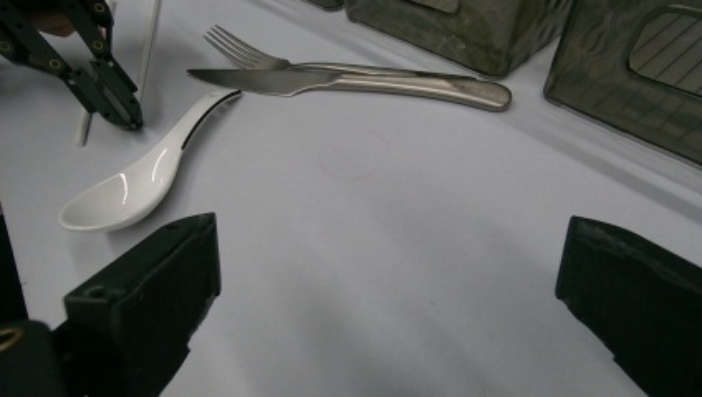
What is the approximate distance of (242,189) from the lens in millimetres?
194

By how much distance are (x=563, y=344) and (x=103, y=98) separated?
267mm

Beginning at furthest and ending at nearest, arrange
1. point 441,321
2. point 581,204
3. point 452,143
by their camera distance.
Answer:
point 452,143, point 581,204, point 441,321

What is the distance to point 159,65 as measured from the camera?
0.288 m

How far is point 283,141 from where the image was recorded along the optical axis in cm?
21.3

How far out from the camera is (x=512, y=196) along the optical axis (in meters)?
0.169

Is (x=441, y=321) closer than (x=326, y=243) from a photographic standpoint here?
Yes

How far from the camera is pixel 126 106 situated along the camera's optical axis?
0.222 m

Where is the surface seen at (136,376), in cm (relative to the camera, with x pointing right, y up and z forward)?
(-3.5, -2.9, 5.9)

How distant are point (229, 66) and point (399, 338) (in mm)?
233

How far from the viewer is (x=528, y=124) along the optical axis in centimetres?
19.5

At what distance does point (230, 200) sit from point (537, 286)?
5.90 inches

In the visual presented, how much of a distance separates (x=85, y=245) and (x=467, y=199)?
197 mm

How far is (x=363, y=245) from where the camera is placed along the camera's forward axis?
164 millimetres

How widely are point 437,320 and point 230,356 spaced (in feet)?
0.272

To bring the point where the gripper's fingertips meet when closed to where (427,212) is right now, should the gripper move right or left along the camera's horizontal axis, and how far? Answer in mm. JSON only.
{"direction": "right", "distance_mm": 28}

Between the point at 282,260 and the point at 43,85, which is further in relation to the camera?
the point at 43,85

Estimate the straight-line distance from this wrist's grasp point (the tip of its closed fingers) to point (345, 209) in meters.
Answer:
0.066

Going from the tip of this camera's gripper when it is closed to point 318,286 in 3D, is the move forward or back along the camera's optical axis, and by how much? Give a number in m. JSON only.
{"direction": "forward", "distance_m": 0.042}

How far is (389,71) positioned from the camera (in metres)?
0.235

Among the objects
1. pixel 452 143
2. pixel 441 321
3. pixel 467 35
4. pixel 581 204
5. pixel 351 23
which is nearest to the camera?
pixel 441 321

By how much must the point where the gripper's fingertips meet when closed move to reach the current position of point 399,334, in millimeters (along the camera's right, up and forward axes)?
(10, -44, 26)

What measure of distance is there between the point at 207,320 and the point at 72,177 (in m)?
0.146

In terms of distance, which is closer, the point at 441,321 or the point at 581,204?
the point at 441,321

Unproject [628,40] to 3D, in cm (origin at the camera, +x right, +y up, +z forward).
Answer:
(12.7, 7.2, 16.2)

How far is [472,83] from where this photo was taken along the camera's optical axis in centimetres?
21.5

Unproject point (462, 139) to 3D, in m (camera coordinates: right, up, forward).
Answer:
(0.061, 0.032, 0.195)
